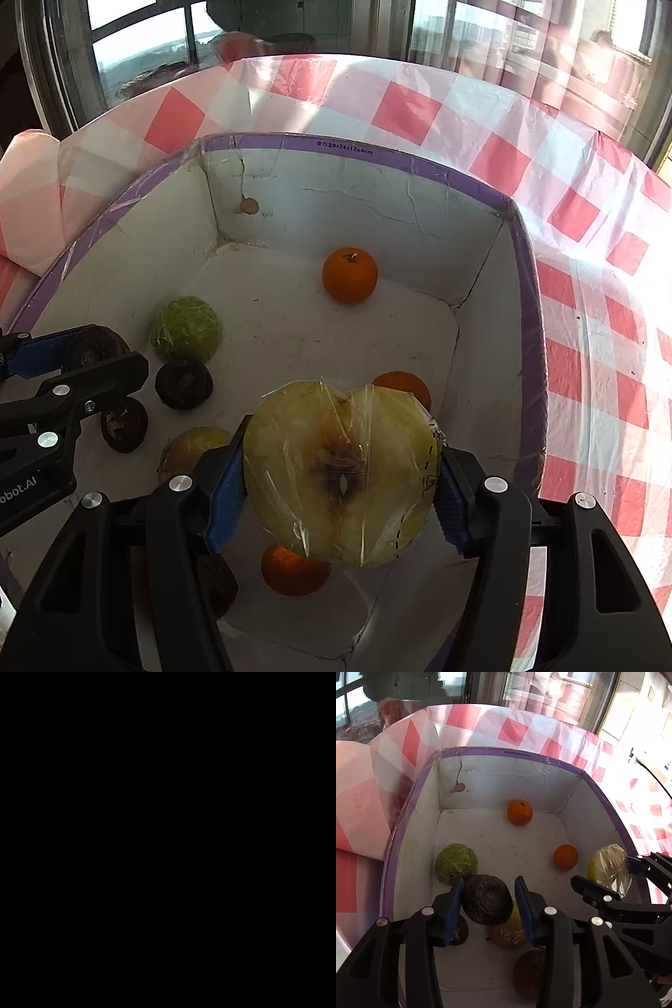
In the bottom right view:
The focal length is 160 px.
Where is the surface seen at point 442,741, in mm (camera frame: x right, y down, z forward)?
(-109, -183, 239)

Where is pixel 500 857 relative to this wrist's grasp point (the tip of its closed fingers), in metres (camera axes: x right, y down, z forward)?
(0.007, -0.011, 0.111)

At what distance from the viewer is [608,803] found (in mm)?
195

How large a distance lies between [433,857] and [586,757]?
1.498 feet

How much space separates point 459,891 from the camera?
0.317 ft

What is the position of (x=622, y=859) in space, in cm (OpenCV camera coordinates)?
(12.3, 1.9, 13.1)

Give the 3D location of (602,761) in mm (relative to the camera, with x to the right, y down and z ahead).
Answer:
(315, -244, 391)

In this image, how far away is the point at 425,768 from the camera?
149 millimetres

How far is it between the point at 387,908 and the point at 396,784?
0.124 metres

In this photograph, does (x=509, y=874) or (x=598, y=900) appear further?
(x=509, y=874)

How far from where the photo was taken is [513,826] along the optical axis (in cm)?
27.7

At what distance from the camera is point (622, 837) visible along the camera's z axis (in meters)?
0.174

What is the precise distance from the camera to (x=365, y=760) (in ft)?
0.221

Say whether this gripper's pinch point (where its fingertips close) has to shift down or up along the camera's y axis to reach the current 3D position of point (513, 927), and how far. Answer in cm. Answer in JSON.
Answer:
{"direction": "down", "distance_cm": 6.1}

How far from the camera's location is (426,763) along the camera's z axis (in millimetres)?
152

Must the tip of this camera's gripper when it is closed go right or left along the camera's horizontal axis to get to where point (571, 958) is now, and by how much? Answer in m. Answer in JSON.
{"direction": "right", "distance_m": 0.039}

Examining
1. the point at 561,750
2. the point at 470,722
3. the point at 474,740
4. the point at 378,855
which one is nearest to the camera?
the point at 378,855

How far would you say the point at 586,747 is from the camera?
34.6 cm

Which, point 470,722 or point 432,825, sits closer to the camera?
point 432,825

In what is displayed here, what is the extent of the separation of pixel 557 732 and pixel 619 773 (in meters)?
0.315

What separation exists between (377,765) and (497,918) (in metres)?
0.149

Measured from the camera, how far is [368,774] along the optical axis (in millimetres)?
73

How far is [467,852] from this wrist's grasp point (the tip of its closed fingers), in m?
0.082

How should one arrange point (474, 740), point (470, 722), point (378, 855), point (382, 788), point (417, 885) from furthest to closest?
1. point (474, 740)
2. point (470, 722)
3. point (417, 885)
4. point (382, 788)
5. point (378, 855)

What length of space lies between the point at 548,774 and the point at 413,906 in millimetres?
263

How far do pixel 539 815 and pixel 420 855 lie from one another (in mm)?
230

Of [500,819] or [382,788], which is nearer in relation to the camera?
[382,788]
